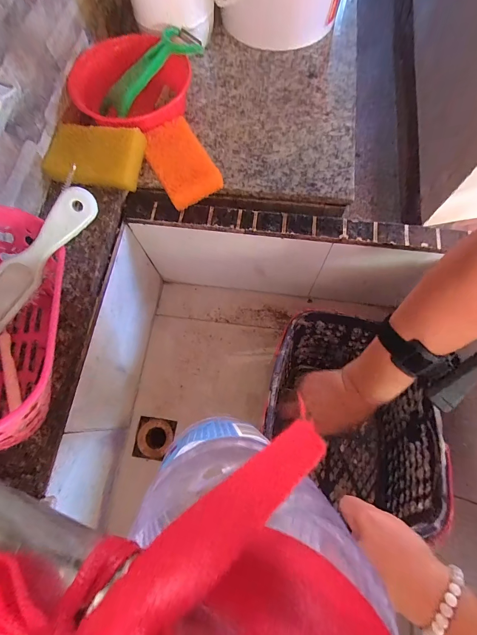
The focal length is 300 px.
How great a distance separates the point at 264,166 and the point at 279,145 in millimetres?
47

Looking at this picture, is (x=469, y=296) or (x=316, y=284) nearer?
(x=469, y=296)

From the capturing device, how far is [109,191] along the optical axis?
0.418m

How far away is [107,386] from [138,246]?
8.90 inches

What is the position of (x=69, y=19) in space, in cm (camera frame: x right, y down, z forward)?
(-23.9, -42.0, 42.8)

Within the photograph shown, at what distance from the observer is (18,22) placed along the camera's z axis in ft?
1.158

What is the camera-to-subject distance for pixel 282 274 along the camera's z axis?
521 millimetres

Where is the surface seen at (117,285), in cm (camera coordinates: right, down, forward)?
(-17.3, -4.6, 43.2)

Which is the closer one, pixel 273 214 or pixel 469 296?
pixel 469 296

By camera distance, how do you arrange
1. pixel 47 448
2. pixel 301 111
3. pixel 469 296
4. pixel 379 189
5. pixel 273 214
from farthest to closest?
pixel 379 189 > pixel 301 111 > pixel 273 214 > pixel 47 448 > pixel 469 296

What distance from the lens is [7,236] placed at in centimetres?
29.4

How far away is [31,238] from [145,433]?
1.177ft

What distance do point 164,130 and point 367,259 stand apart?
345mm

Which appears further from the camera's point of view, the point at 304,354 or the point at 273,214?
the point at 304,354

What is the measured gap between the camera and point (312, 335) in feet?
1.648

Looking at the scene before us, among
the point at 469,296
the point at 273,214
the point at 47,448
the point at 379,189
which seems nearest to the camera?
the point at 469,296

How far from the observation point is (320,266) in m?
0.476

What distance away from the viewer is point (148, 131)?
1.416ft

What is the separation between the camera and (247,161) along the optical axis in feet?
1.453

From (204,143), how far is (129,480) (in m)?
0.531

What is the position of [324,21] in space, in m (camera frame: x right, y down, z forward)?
(0.150, -0.517, 0.529)

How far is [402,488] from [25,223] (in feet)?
1.676

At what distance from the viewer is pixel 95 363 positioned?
406mm
